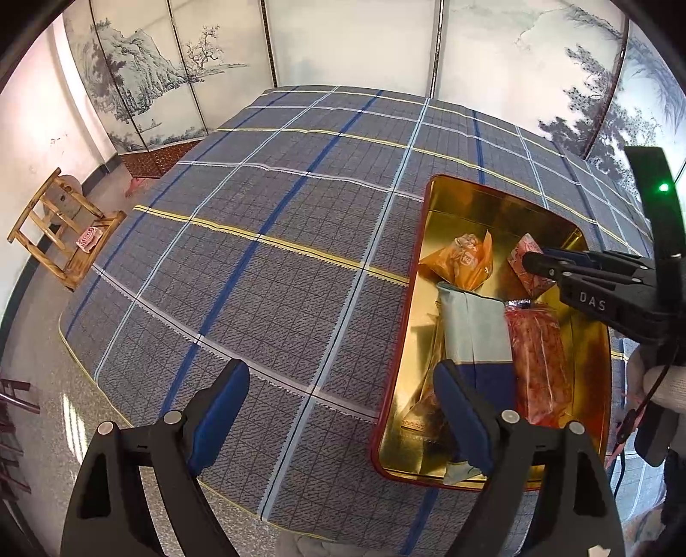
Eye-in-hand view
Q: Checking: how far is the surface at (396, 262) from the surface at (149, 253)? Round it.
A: 27 cm
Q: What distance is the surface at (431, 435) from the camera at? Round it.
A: 14 cm
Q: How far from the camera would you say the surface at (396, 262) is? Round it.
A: 22 cm
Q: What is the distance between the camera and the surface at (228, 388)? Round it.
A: 9 cm
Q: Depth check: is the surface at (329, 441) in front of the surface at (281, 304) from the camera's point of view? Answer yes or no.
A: Yes
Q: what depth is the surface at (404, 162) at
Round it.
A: 30 cm
